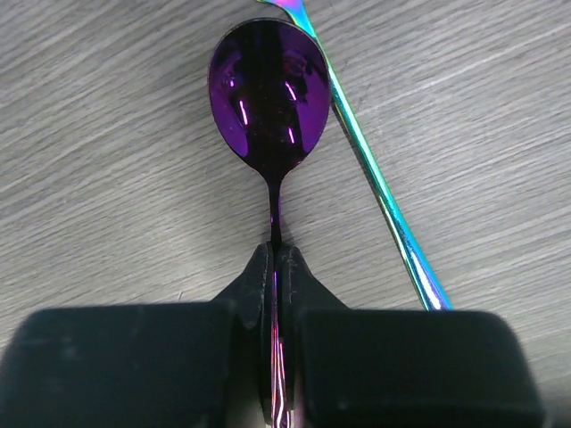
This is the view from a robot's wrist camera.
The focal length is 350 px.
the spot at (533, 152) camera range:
136 mm
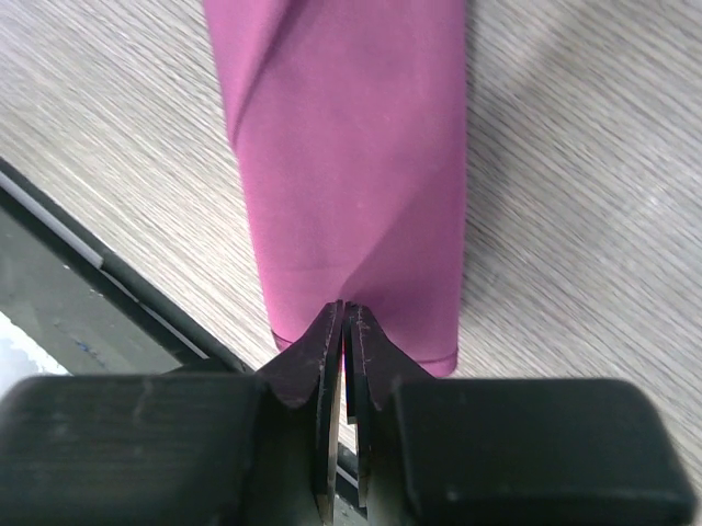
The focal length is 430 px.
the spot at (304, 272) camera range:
164 mm
